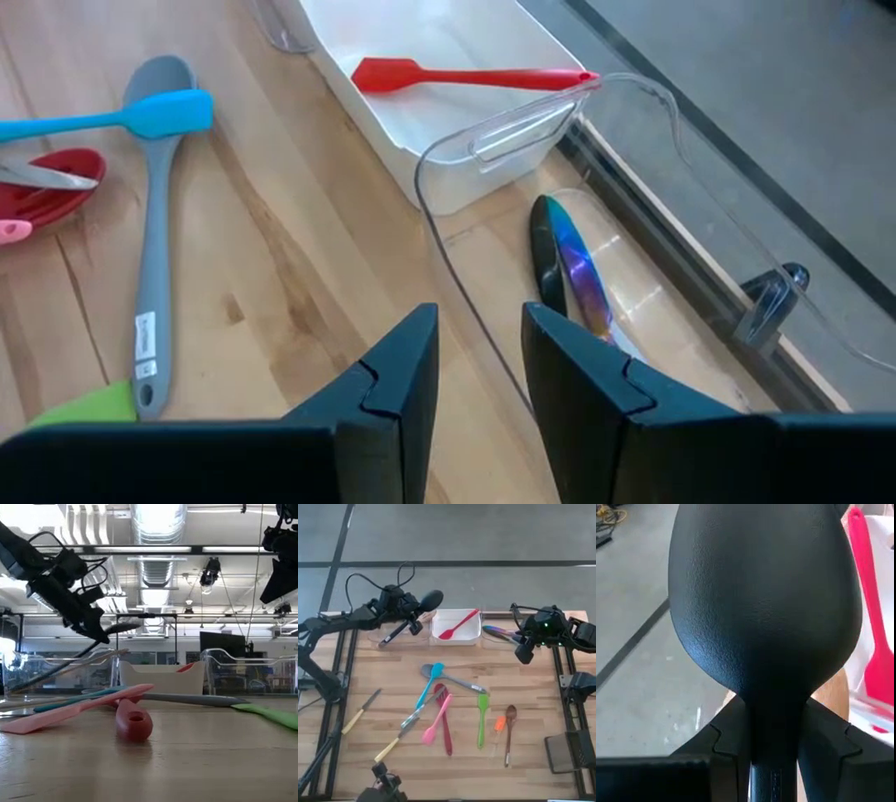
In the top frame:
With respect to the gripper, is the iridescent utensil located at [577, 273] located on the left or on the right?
right
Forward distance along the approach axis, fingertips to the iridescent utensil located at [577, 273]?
about 20.1 centimetres
